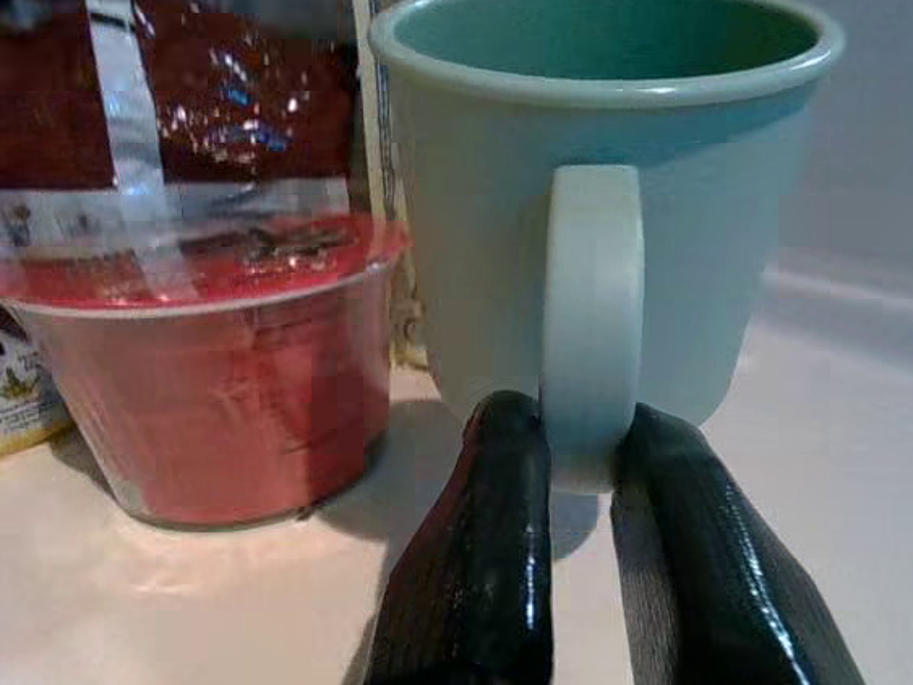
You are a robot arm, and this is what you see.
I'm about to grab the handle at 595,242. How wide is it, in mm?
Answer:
13 millimeters
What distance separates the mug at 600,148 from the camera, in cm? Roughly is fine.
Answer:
10 centimeters
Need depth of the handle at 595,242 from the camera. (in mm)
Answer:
89 millimeters
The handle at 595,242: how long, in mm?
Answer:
49 millimeters
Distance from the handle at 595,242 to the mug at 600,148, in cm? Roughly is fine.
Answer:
2 centimeters
